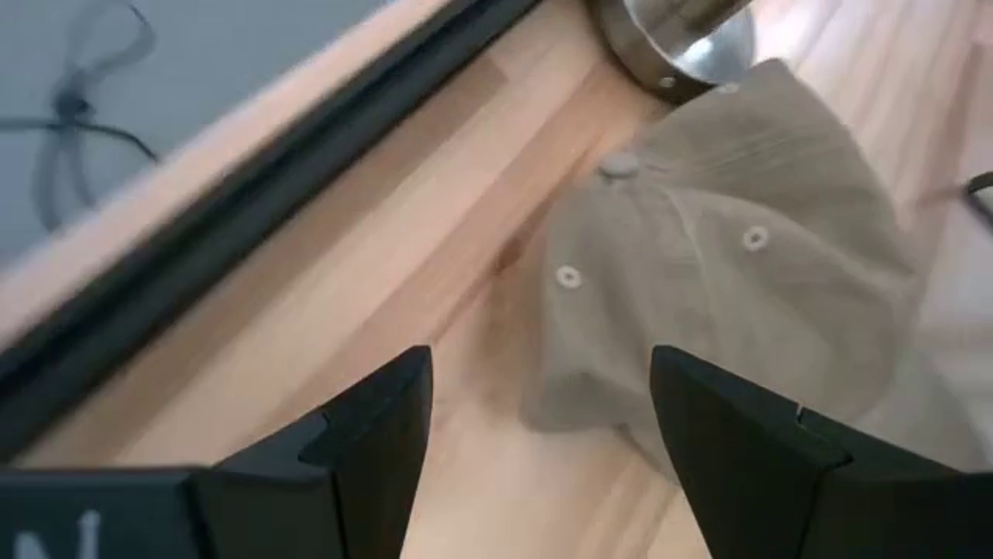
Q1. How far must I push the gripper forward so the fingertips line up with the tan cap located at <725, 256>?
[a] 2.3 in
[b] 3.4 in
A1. a

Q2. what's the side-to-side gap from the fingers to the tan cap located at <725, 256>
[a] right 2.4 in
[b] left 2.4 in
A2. a

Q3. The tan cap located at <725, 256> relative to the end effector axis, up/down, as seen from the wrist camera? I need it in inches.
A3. up 0.3 in

